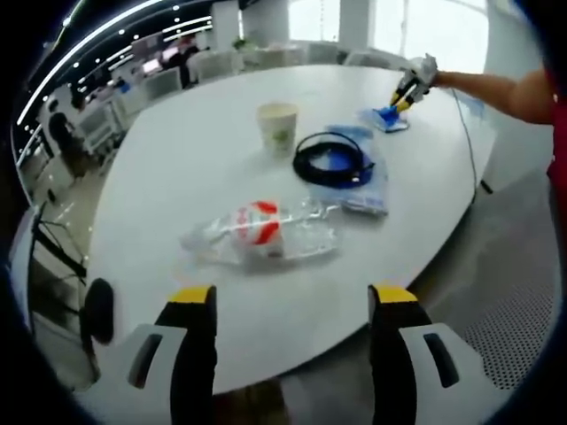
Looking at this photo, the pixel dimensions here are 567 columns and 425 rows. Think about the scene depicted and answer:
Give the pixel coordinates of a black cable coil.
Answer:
[332,159]

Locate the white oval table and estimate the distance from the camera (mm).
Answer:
(177,169), 314 mm

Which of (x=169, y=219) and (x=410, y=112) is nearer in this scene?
(x=169, y=219)

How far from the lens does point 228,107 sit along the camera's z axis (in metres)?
0.494

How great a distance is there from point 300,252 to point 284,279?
0.033 metres

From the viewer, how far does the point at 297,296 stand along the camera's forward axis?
177 mm

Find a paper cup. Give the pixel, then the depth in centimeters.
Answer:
(277, 124), 26.4 centimeters

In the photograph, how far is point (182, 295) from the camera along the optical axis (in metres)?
0.090

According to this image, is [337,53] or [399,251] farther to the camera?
[337,53]

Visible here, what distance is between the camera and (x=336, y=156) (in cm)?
29.8

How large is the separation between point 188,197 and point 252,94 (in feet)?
1.617

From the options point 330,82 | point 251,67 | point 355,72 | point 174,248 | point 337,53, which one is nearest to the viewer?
point 174,248

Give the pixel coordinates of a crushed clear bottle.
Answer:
(261, 235)

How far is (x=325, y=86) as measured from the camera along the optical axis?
0.620 metres

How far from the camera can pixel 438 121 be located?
19.11 inches

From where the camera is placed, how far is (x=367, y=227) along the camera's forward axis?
0.225 metres

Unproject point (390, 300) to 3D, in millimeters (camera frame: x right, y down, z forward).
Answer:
(56, 51, 86)

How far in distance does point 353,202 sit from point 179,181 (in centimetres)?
28.7

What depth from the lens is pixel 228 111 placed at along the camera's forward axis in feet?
1.558

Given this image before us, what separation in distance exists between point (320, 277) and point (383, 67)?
9.440 feet

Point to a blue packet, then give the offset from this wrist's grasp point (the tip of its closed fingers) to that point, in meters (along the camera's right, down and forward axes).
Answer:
(385,118), offset (0.244, -0.281, 0.271)

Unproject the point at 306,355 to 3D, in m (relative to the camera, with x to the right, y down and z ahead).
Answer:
(0.015, 0.139, 0.138)
